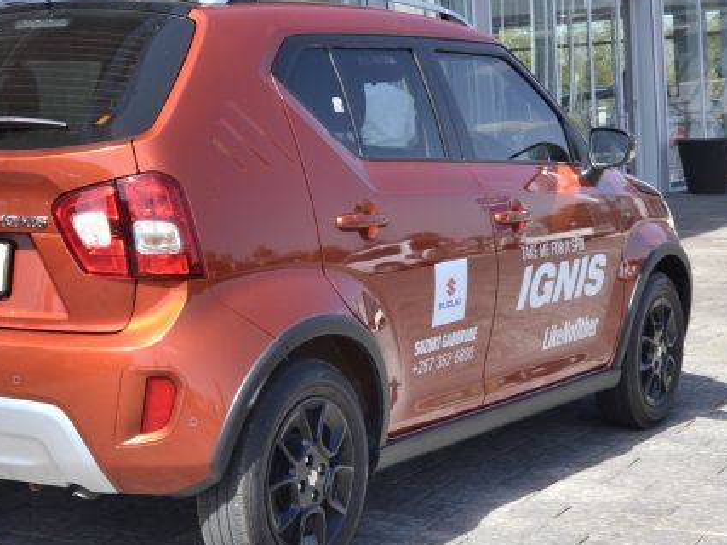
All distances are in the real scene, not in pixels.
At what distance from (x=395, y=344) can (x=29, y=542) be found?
1.26 metres

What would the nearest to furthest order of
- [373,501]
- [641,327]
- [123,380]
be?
[123,380]
[373,501]
[641,327]

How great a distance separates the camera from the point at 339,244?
403 cm

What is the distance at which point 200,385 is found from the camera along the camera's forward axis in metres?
3.54

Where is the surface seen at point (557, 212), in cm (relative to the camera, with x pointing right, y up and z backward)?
(69, 21, -518)

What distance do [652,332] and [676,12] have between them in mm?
17752

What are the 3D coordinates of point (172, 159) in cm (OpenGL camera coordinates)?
(-47, 28, -356)

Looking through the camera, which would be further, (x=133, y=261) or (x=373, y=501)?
(x=373, y=501)

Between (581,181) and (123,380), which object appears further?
(581,181)

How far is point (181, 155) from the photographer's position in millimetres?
3590

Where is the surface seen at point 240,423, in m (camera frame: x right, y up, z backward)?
(-0.31, -0.38, -3.61)

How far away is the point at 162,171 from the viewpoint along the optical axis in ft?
11.6

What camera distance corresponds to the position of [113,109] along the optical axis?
3.63 meters

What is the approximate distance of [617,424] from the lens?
5963 mm

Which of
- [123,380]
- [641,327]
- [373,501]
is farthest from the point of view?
[641,327]

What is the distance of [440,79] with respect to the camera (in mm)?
4837

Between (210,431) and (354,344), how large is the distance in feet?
2.10

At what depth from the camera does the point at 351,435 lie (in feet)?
13.3

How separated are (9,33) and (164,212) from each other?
2.82 feet

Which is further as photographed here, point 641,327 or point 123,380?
point 641,327

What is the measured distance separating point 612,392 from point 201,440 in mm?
2642

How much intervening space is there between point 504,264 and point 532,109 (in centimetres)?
87

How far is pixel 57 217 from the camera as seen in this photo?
3.55m
